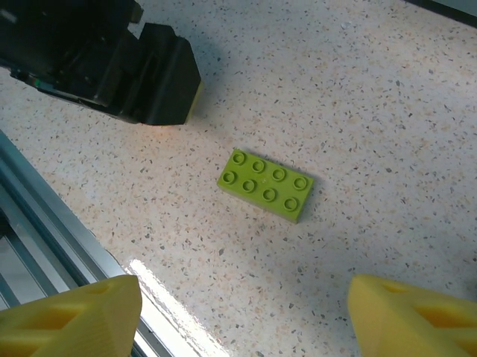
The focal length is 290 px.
Q: How far across, left or right, is the small green brick from the jaws? Roughly is fine.
A: right 0.02 m
